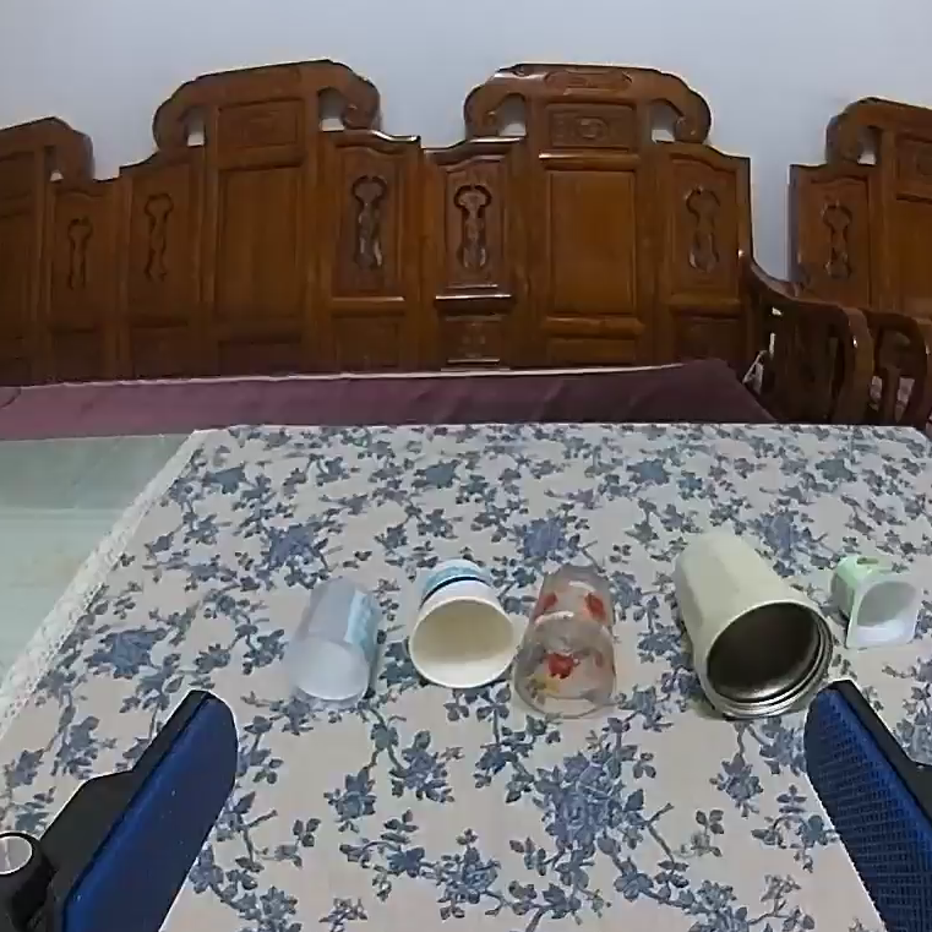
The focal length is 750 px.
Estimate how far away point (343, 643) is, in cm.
47.0
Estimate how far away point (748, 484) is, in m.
0.805
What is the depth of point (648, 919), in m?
0.339
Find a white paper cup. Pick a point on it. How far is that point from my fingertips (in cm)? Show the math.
Where the fingertips would meet: at (522, 683), depth ≈ 13.1 cm
White paper cup: at (466, 636), depth ≈ 49.8 cm
Ahead = object depth − fingertip depth = 49.8 − 13.1 = 36.7 cm
Right of the fingertips ≈ -3.8 cm
Down from the fingertips ≈ 6.5 cm
Straight-line distance = √(ahead² + right² + down²) = √(36.7² + (-3.8)² + 6.5²) = 37.5 cm
